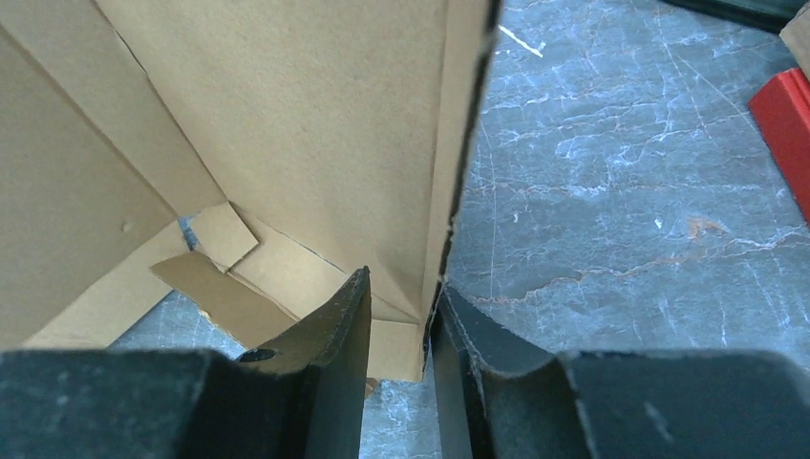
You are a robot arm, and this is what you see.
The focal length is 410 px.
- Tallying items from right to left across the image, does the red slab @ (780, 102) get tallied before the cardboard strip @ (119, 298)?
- yes
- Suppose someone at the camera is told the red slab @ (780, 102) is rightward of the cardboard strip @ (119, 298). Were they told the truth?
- yes
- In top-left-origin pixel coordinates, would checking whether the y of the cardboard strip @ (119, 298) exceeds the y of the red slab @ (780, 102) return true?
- yes
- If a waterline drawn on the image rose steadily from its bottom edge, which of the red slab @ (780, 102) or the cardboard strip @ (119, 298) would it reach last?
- the red slab
